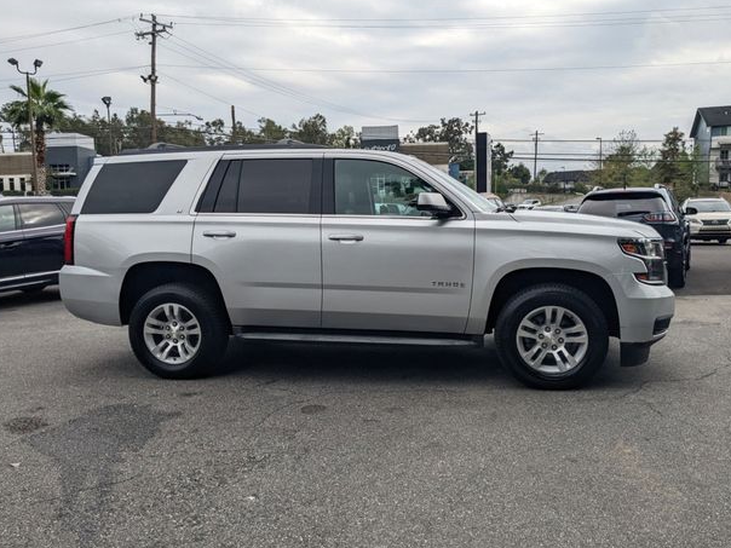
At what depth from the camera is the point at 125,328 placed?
28.1ft

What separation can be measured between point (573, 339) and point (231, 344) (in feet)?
12.3

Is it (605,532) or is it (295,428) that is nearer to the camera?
(605,532)

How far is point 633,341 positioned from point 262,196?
3.25 m

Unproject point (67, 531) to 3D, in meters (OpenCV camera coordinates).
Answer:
(-1.41, 1.21, 3.24)

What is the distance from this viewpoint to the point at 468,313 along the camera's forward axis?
18.1 ft

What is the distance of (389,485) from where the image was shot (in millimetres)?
3713

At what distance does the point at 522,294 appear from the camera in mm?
5463

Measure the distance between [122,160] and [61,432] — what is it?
8.65 ft

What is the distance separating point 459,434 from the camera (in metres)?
4.48

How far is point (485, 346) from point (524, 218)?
6.81 ft

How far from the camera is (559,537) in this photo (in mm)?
3129

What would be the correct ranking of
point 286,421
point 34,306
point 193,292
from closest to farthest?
point 286,421 → point 193,292 → point 34,306

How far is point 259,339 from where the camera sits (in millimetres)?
5846

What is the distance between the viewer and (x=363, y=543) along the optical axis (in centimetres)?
311

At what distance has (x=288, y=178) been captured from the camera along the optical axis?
5.90 metres

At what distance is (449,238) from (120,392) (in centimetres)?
295

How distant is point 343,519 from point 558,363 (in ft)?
8.82

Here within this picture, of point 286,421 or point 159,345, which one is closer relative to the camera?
point 286,421

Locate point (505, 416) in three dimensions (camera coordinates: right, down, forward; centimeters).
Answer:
(99, 101, 484)

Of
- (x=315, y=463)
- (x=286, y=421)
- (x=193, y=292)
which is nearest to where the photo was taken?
(x=315, y=463)

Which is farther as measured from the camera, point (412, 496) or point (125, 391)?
point (125, 391)

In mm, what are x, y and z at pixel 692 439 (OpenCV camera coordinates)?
(2084, 1055, 4356)
